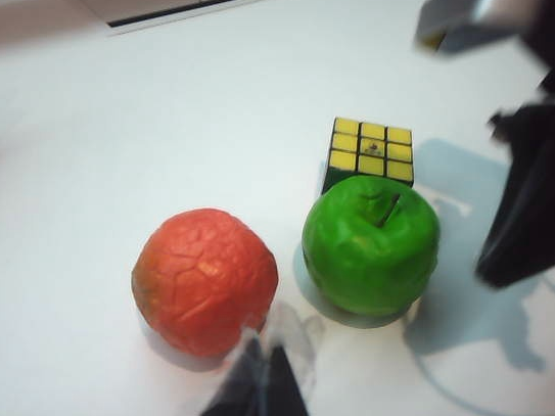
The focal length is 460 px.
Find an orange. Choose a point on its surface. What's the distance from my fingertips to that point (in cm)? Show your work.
Where the fingertips would meet: at (263, 360), depth ≈ 9.5 cm
Orange: at (205, 272), depth ≈ 21.8 cm
Ahead = object depth - fingertip depth = 21.8 - 9.5 = 12.3 cm
Right of the fingertips ≈ -3.9 cm
Down from the fingertips ≈ 0.8 cm
Distance = √(ahead² + right² + down²) = √(12.3² + (-3.9)² + 0.8²) = 12.9 cm
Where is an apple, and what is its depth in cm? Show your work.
Location: (372, 229)
Edges: (361, 314), (377, 177)
Apparent size = √((377 - 361)² + (314 - 177)²) = 138 px
Physical size ≈ 7.9 cm
Depth = focal length × physical size / apparent size = 460 × 7.9 / 138 = 26.3 cm
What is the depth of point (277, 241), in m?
0.320
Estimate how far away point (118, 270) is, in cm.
28.8
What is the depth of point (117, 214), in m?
0.320
